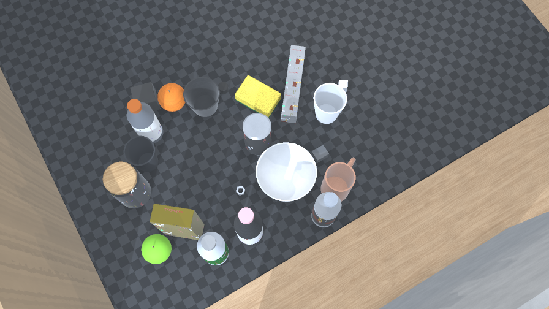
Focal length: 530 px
Operator: Estimate depth: the mug located at x=339, y=179.
A. 0.87 m
B. 1.30 m
Robot: B
Operator: Q: distance between the block located at x=320, y=154 and the bottle located at x=144, y=120?
A. 0.20 m
B. 0.42 m
C. 0.10 m
Robot: B
Operator: distance from camera to the block located at x=320, y=154?
A. 2.04 m
B. 3.22 m
C. 1.29 m
Robot: C
Operator: Give me the range from the camera to the spot at x=250, y=104.
A. 0.14 m
B. 0.30 m
C. 1.33 m
D. 0.63 m
Robot: C
Operator: Report the point-to-point distance between the can located at x=257, y=133 and the mug located at x=339, y=179.
A. 0.24 m
B. 0.15 m
C. 0.38 m
D. 0.10 m
Robot: A
Operator: Is the bottle located at x=144, y=120 out past 0.76 m from the camera?
A. No
B. Yes
Robot: B
Operator: Tell which is farther away: the spot at x=221, y=252 or the spot at x=89, y=157.
A. the spot at x=89, y=157
B. the spot at x=221, y=252
Robot: A
Operator: Compute the depth of the spot at x=174, y=258 in camera coordinates.
A. 0.81 m
B. 1.24 m
C. 0.52 m
Robot: B
